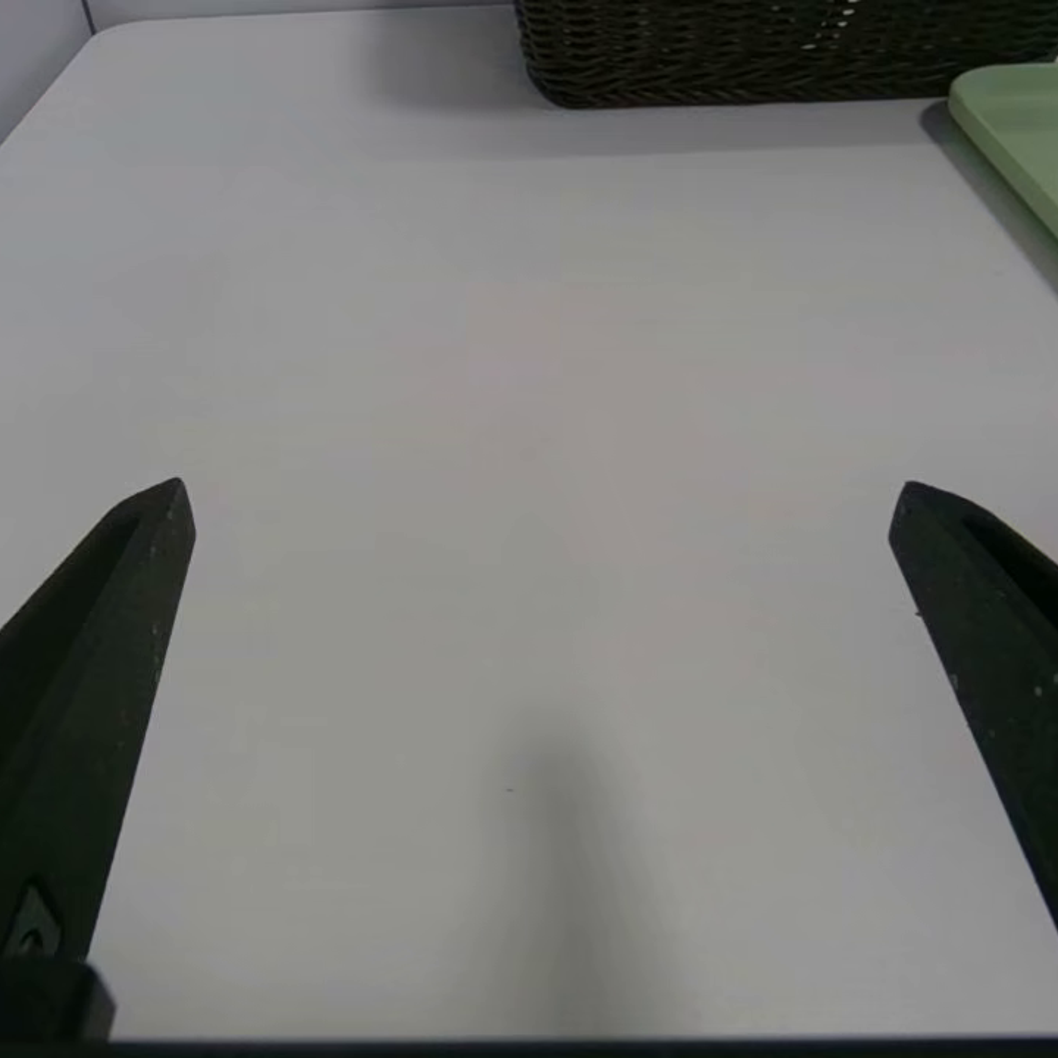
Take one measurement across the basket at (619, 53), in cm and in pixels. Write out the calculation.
Physical size ~ 24.0 cm
Edges: (525, 53), (1057, 53)
Size in pixels = 1057 - 525 = 532 px
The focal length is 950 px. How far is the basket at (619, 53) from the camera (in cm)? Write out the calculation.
Depth = focal length * physical size / size in pixels = 950 * 24.0 / 532 = 42.9 cm
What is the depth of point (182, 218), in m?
0.383
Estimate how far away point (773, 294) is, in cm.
32.4
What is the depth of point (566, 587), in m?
0.234
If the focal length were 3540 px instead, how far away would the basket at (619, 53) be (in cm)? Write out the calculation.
Depth = focal length * physical size / size in pixels = 3540 * 24.0 / 532 = 159.7 cm
